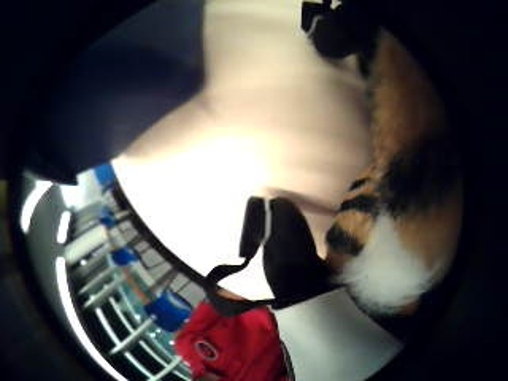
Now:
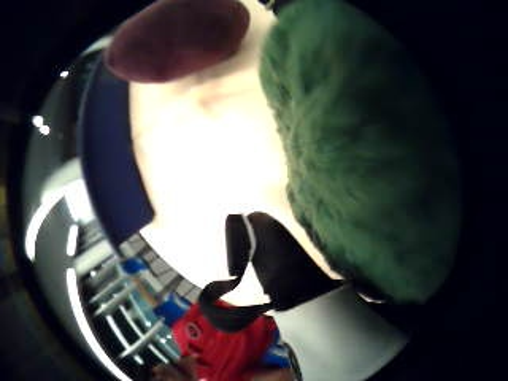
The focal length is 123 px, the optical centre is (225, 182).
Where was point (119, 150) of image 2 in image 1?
out of view
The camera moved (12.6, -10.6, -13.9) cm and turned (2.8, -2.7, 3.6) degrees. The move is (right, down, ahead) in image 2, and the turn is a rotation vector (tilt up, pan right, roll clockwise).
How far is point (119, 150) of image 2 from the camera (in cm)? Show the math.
Same point in image 1: out of view, so can't triangulate
Depth by eye ≈ 14.7 cm
